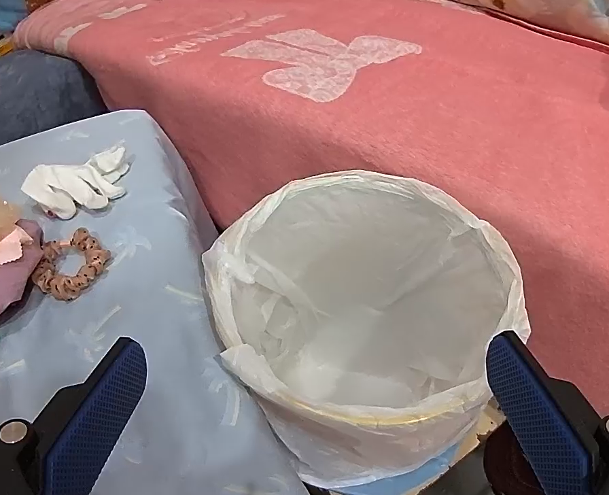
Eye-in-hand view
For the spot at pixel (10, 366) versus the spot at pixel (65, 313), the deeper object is the spot at pixel (65, 313).
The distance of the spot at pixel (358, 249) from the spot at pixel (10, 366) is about 355 millimeters.
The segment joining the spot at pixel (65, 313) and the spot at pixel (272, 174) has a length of 288 millimeters.
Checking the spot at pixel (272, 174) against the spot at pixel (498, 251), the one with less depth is the spot at pixel (498, 251).
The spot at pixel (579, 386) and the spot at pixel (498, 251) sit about 189 millimeters from each other.
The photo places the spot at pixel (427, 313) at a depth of 447 millimeters.
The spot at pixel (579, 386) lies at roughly 354 millimeters from the camera.
